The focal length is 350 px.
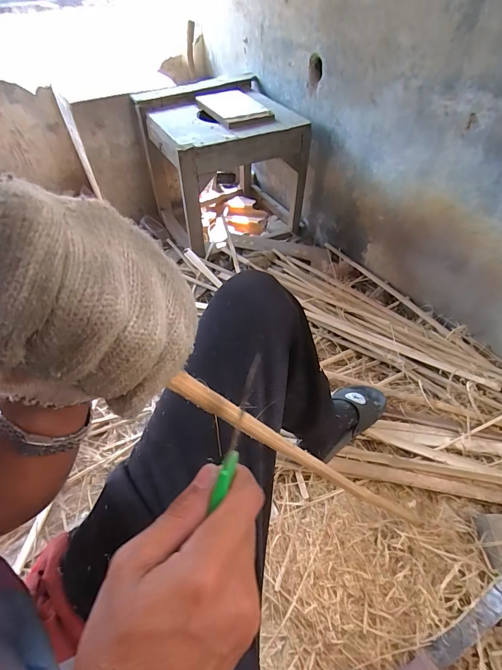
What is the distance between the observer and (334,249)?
4.063 ft

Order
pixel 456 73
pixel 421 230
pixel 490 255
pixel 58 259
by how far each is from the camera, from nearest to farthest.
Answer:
pixel 58 259 < pixel 456 73 < pixel 490 255 < pixel 421 230

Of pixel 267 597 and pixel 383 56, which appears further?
pixel 383 56

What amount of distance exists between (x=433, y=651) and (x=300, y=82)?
1379 mm

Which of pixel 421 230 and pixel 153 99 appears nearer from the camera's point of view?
pixel 421 230

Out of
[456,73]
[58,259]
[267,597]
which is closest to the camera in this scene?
[58,259]

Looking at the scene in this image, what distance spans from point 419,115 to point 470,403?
0.678 metres

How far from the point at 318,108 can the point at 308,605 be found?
121.3 cm

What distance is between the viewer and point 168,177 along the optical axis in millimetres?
1335

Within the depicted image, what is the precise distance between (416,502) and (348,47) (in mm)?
1105

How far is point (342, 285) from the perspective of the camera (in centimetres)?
110.7

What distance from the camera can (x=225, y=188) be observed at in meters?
1.563

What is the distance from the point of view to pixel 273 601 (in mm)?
593

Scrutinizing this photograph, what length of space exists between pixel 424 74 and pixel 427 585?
101.2 cm

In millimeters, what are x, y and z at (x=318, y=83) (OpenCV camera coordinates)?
(203, -754, 1039)

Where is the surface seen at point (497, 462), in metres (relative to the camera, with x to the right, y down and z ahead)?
(0.499, 0.259, 0.700)

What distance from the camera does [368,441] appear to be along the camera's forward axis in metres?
0.763

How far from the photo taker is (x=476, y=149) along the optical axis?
2.391 ft

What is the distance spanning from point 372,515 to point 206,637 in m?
0.614

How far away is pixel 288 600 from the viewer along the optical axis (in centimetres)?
59.1

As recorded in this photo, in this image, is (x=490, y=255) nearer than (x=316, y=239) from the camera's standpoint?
Yes

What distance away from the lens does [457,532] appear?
25.36 inches

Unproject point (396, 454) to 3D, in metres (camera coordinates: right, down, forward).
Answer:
(0.308, 0.252, 0.731)
